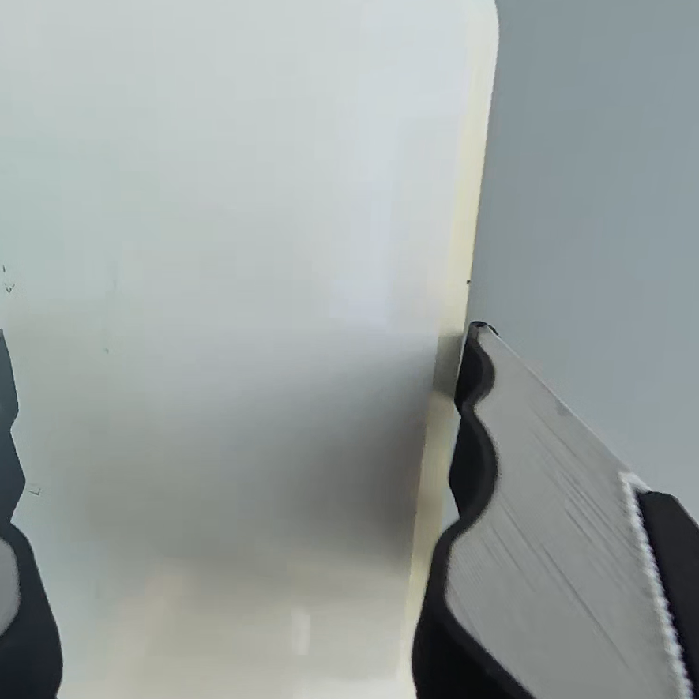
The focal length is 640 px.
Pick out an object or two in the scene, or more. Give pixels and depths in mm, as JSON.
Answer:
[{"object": "board", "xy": [58, 205], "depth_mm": 132}]

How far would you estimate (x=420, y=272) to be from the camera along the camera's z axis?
128 millimetres

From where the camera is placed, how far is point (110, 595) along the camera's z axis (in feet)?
0.514

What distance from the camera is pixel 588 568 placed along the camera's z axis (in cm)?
8.1

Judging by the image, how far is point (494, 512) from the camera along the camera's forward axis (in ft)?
0.289

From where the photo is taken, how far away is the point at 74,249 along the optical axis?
13.4cm

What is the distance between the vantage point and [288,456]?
0.462 ft

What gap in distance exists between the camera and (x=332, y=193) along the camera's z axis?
0.126 meters
